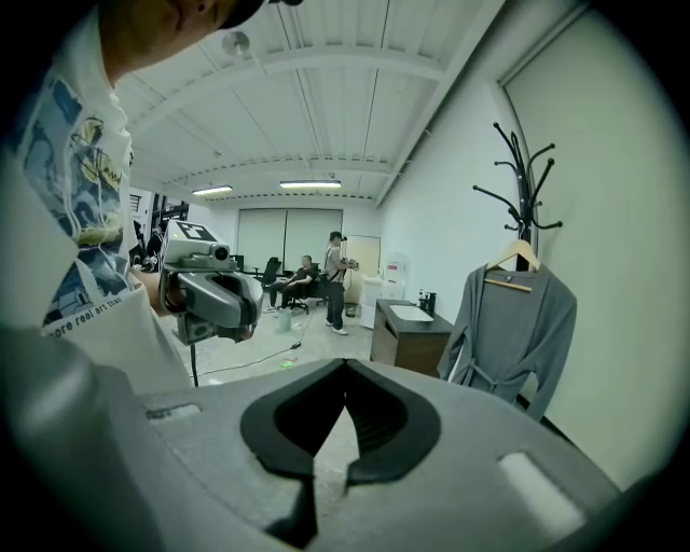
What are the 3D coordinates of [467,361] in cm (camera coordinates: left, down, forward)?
(-49.1, 35.5, 52.3)

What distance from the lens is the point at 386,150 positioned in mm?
2191

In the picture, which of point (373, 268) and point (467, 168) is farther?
point (373, 268)

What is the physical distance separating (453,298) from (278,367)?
178.5 centimetres

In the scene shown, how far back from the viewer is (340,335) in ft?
7.77

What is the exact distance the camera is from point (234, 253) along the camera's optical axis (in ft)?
14.62

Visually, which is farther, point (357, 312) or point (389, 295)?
point (357, 312)

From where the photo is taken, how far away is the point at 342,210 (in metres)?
4.39

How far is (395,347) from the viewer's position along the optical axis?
99.8 cm

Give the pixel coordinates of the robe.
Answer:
(507, 334)

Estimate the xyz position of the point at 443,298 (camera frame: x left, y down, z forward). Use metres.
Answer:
(-0.863, 0.212, 1.310)

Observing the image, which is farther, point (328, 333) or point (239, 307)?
point (328, 333)

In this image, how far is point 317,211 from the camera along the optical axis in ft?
14.46

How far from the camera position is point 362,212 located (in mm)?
4368

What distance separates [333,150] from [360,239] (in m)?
2.37

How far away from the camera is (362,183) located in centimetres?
359.0

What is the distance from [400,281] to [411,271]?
0.759ft

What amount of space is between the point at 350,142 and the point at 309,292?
275.9cm
